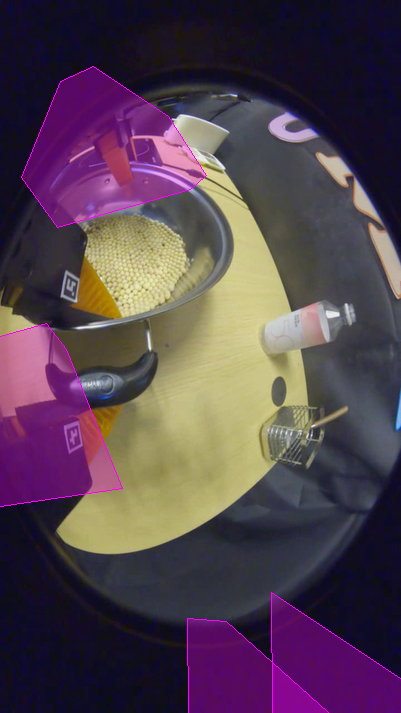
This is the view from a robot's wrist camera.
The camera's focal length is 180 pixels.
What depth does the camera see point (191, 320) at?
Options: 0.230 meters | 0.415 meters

0.230 meters

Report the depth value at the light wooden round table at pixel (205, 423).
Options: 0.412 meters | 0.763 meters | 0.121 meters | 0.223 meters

0.223 meters

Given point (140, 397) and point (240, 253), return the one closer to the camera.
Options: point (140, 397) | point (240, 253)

point (140, 397)

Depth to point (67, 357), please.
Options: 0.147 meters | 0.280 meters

0.147 meters

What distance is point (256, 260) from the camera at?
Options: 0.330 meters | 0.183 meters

0.330 meters

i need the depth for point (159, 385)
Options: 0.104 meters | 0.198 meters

0.198 meters

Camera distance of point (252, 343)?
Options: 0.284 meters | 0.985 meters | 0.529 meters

0.284 meters

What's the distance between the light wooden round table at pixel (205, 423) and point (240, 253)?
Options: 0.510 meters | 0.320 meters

0.320 meters

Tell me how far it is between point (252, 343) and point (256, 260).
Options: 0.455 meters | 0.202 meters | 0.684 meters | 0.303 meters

0.202 meters

